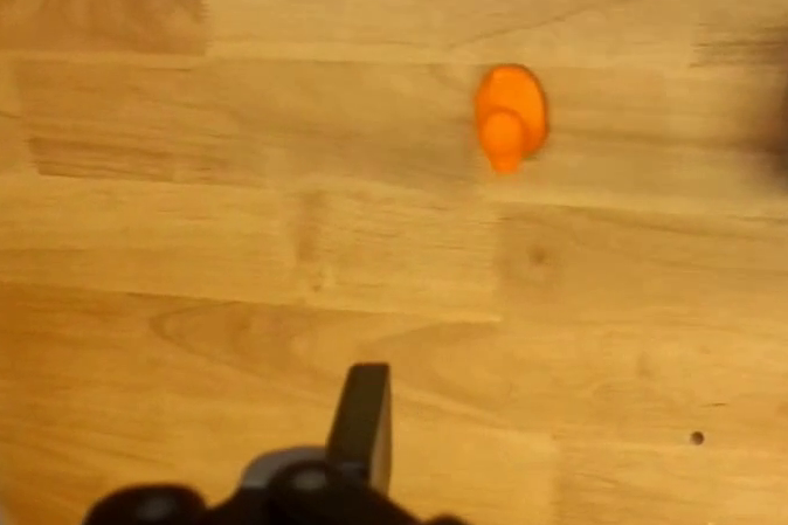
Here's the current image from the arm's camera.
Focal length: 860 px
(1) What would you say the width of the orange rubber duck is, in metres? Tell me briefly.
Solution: 0.037 m wide.
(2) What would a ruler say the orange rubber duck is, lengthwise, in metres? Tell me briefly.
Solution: around 0.055 m
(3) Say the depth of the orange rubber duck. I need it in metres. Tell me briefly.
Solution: Close to 0.441 m.
